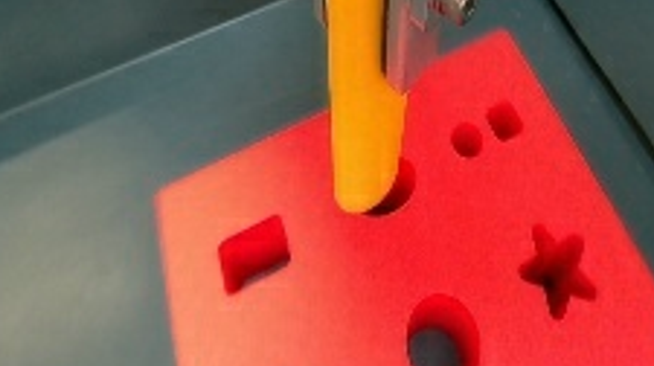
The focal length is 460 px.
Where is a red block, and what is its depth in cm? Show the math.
Location: (495, 245)
Edge pixels: (167, 264), (643, 264)
Size in pixels = 643 − 167 = 476 px
Real size ≈ 24.5 cm
Depth = focal length × real size ÷ size in pixels = 460 × 24.5 ÷ 476 = 23.7 cm
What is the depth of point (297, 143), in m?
0.27
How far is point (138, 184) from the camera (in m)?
0.32
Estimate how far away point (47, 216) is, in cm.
31.0
